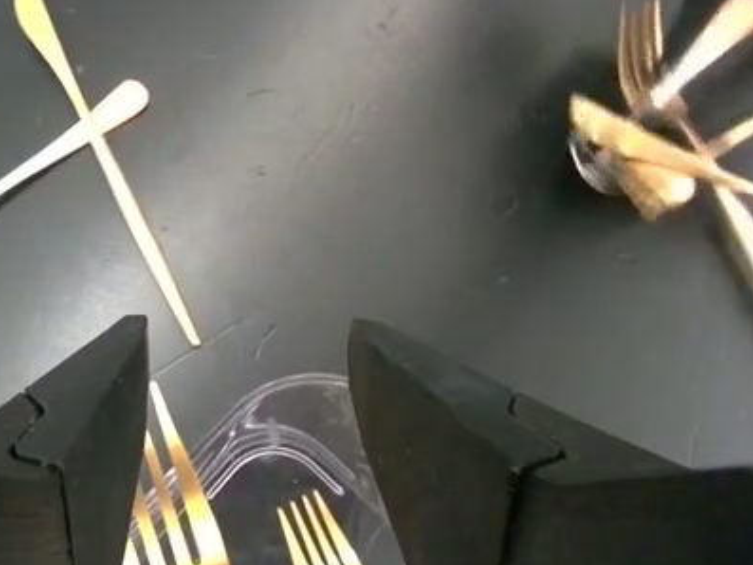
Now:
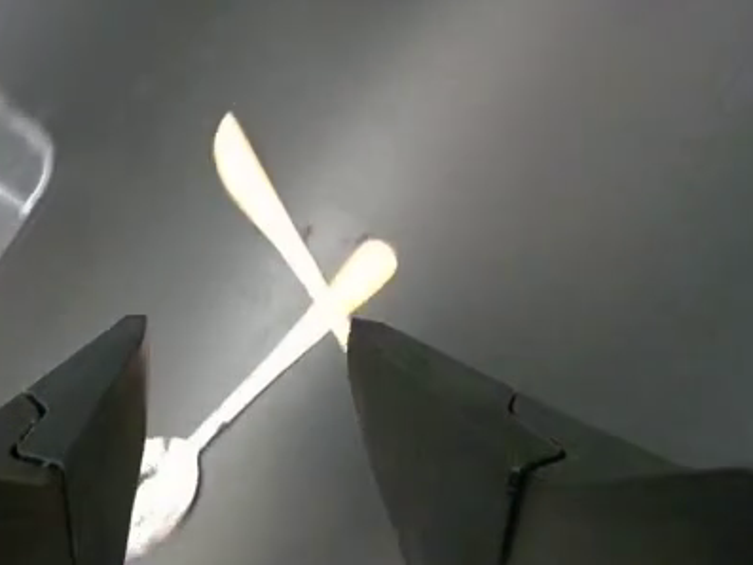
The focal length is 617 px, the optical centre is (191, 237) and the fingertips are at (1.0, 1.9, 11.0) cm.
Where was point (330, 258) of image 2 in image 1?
[97, 90]
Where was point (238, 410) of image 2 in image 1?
[1, 193]
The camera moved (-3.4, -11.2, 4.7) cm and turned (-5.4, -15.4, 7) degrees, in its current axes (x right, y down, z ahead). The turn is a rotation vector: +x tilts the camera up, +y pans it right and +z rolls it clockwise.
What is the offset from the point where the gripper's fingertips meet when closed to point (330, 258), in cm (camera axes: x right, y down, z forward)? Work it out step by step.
Match in image 1: (97, 90)
Lens distortion: small
Without the rotation = (97, 90) rotated by (5.4, 15.4, -7) degrees = (242, 31)
Parallax in y = 31 - 258 = -227 px
Pixels from centre = 31 - 237 = -206 px
Depth = (focal length * move down - pixels from centre * move ahead) / parallax = (617 * (-11.2) - (-206) * 4.7) / (-227) = (-6910.4 - (-968.2)) / (-227) = -5942.2 / (-227) = 26.2 cm
Right of the camera = (x - centre x) * depth / focal length = (330 - 191) * 26.2 / 617 = 5.9 cm
Down from the camera = (y - centre y) * depth / focal length = (258 - 237) * 26.2 / 617 = 0.9 cm
From the fingertips = (right, down, depth) - fingertips = (5.9, 0.9, 26.2) - (1.0, 1.9, 11.0) = (4.9, -1.0, 15.2) cm
Would closing now pinch that exact spot? no
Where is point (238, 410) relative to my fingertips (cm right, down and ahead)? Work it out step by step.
Match in image 1: (1, 193)
Lens distortion: small
Without the rotation = (1, 193) rotated by (5.4, 15.4, -7) degrees = (164, 150)
Parallax in y = 150 - 410 = -260 px
Pixels from centre = 150 - 237 = -87 px
Depth = (focal length * move down - pixels from centre * move ahead) / parallax = (617 * (-11.2) - (-87) * 4.7) / (-260) = (-6910.4 - (-408.9)) / (-260) = -6501.5 / (-260) = 25.0 cm
Right of the camera = (x - centre x) * depth / focal length = (238 - 191) * 25.0 / 617 = 1.9 cm
Down from the camera = (y - centre y) * depth / focal length = (410 - 237) * 25.0 / 617 = 7.0 cm
From the fingertips = (right, down, depth) - fingertips = (1.9, 7.0, 25.0) - (1.0, 1.9, 11.0) = (0.9, 5.1, 14.0) cm
Would closing now pinch that exact spot? no
